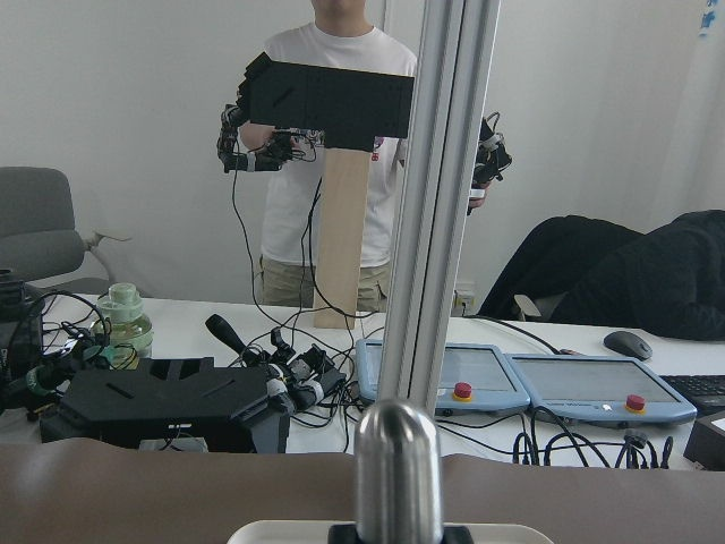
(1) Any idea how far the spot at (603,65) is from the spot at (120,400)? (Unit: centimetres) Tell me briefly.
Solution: approx 240.0 centimetres
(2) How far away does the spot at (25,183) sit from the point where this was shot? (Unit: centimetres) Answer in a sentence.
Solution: I'd say 196.3 centimetres.
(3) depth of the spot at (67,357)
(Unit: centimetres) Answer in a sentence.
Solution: That's 73.5 centimetres.
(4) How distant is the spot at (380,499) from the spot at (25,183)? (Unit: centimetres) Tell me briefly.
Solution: Best guess: 225.2 centimetres.
